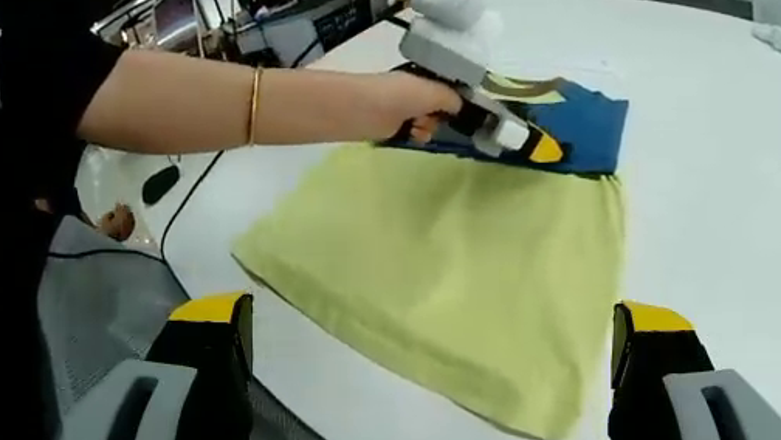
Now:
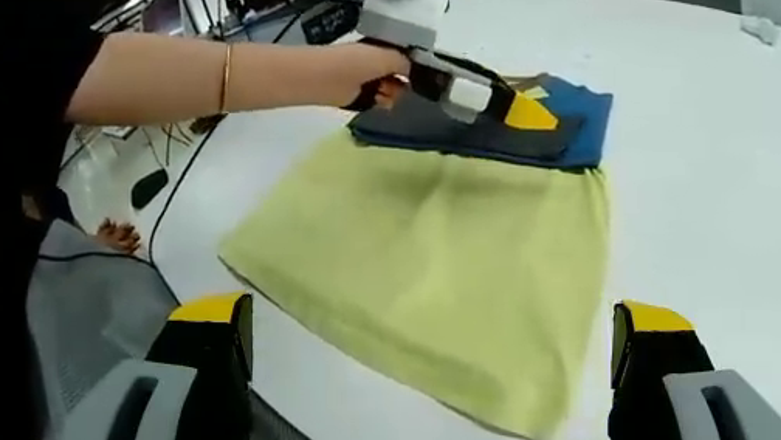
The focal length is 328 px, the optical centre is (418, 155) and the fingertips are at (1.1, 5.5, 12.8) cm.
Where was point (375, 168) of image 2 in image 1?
[396, 172]
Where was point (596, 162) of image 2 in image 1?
[612, 168]
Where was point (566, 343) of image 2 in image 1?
[581, 347]
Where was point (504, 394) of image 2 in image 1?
[520, 397]
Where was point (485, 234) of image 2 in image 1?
[503, 239]
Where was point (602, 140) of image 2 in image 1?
[617, 146]
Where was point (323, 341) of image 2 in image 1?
[340, 343]
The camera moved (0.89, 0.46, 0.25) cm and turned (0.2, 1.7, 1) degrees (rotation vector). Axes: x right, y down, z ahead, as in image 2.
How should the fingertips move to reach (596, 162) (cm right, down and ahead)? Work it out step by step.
In image 1: (612, 168)
Lens distortion: too large to triangulate
Depth by eye ≈ 27.8 cm
Right of the camera ≈ 16.9 cm
Down from the camera ≈ 0.6 cm
From the fingertips = (right, down, depth) - fingertips = (16.9, 0.6, 27.8) - (1.1, 5.5, 12.8) = (15.8, -4.9, 15.0) cm
Between the fingers? no
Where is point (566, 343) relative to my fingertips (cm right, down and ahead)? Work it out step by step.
In image 1: (581, 347)
Lens distortion: too large to triangulate
Depth by eye ≈ 16.8 cm
Right of the camera ≈ 9.4 cm
Down from the camera ≈ 11.9 cm
From the fingertips = (right, down, depth) - fingertips = (9.4, 11.9, 16.8) - (1.1, 5.5, 12.8) = (8.3, 6.4, 4.0) cm
Between the fingers? no
